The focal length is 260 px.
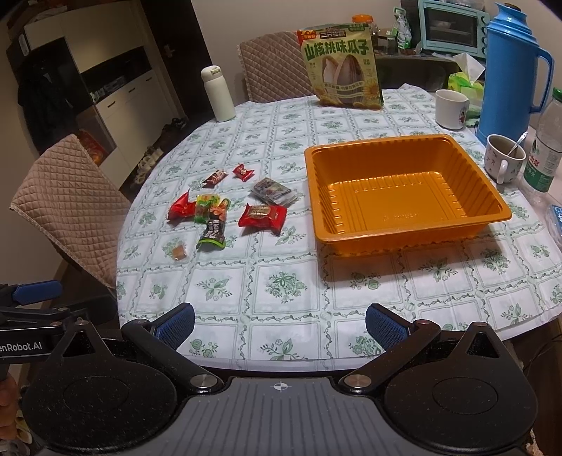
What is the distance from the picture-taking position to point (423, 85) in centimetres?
119.6

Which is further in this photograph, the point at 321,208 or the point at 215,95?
the point at 215,95

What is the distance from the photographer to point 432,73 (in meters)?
1.05

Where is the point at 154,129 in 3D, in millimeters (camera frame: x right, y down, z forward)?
(-1429, -1283, 2530)

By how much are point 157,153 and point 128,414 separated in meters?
2.83

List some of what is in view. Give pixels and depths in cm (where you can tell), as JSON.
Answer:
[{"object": "grey packet", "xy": [273, 191], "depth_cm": 42.6}, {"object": "empty orange tray", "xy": [491, 196], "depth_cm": 27.2}, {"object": "clear-wrapped caramel", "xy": [178, 252]}, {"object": "big sunflower-seed bag", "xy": [343, 67], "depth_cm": 54.1}, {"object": "red packet", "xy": [262, 215], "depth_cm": 38.6}, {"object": "dark tall packet", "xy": [213, 231], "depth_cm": 40.6}]

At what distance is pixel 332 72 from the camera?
1.861ft

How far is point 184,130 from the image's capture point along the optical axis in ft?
9.03

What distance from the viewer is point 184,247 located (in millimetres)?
408

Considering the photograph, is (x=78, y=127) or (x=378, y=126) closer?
(x=378, y=126)

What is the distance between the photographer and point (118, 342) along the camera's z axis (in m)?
0.07

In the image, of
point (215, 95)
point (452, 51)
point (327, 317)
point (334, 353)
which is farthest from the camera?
point (452, 51)

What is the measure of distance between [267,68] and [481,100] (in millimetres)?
1031

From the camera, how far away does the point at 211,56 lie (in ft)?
4.13

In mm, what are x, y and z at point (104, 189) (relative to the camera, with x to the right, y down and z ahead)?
(-768, -233, 945)

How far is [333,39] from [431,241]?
0.54 metres

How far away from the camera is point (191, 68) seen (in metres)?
2.52

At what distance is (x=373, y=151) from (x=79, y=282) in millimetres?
2084
